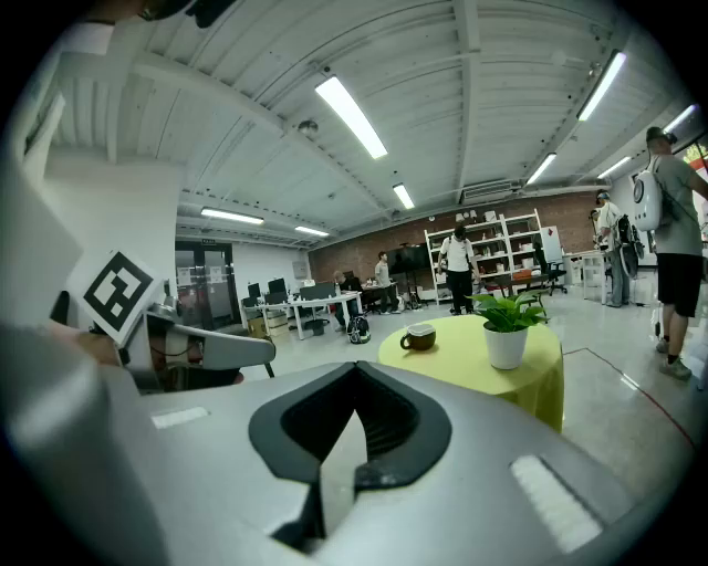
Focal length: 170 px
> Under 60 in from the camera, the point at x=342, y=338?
Nope
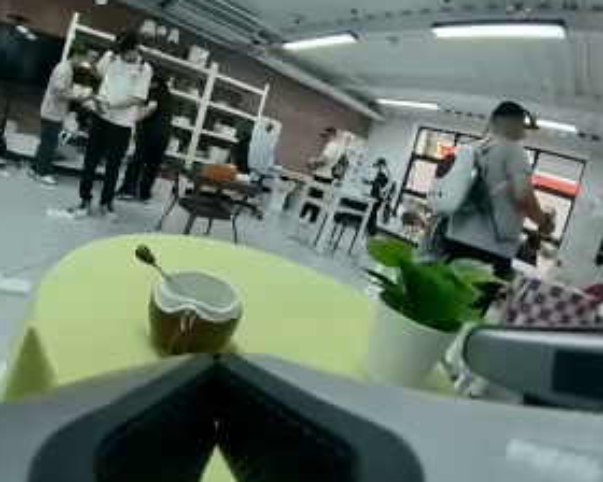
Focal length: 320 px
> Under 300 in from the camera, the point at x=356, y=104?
Yep
